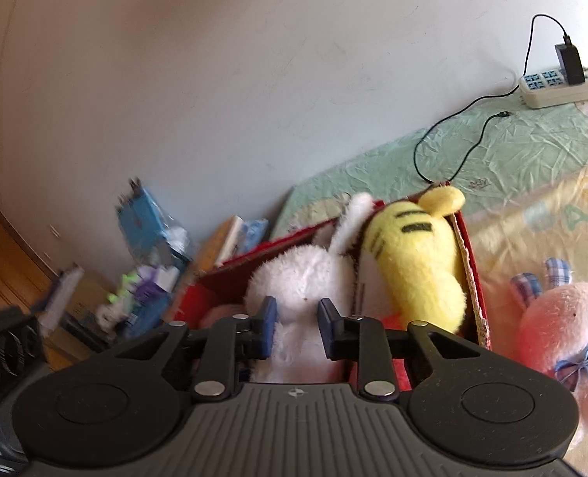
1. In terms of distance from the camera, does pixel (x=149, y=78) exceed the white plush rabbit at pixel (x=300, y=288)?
yes
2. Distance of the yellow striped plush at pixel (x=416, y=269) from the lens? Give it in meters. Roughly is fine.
0.12m
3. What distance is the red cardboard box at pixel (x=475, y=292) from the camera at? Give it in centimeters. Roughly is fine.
11cm
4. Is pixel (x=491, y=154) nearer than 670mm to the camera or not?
yes
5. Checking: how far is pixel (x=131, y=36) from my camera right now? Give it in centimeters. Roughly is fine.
50cm
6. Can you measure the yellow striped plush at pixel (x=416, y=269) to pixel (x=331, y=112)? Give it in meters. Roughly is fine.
0.52m
